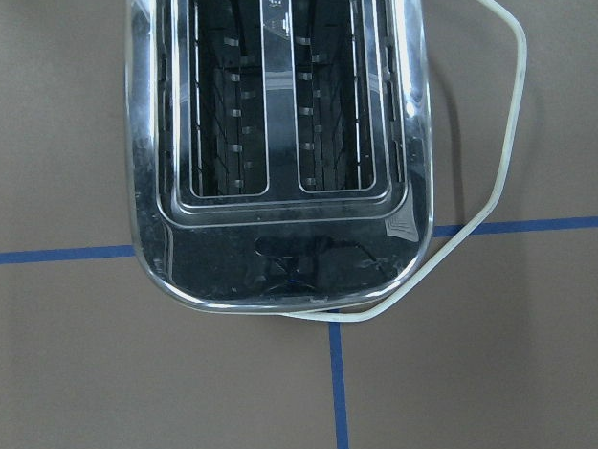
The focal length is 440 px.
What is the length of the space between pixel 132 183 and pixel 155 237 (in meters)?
0.030

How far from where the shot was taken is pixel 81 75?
1.357ft

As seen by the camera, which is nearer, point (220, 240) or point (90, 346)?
point (220, 240)

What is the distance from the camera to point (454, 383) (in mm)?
389

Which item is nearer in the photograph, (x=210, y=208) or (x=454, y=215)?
(x=210, y=208)

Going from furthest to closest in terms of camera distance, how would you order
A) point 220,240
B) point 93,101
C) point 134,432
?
1. point 93,101
2. point 134,432
3. point 220,240

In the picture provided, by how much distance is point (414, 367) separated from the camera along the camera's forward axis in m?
0.390

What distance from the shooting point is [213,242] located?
0.213 m

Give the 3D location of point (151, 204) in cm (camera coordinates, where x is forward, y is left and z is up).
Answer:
(21.4, 7.1, 1.0)

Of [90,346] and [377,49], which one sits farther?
[90,346]

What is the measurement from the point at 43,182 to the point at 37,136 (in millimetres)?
43

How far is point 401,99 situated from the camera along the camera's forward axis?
0.226 meters

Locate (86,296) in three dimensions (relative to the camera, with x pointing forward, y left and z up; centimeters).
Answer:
(39.0, 18.7, -6.3)

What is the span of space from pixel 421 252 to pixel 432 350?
0.685 feet

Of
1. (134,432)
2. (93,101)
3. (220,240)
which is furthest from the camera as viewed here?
(93,101)

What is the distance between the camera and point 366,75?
230 mm

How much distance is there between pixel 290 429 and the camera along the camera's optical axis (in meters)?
0.381

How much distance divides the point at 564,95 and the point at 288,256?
0.359 m

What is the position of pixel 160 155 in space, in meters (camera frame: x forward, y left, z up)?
(0.218, 0.068, 0.034)

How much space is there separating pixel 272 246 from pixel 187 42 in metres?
0.114

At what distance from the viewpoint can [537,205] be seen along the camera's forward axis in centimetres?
40.9

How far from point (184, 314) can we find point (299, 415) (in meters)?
0.133

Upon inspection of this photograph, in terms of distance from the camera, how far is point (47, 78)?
1.352 feet
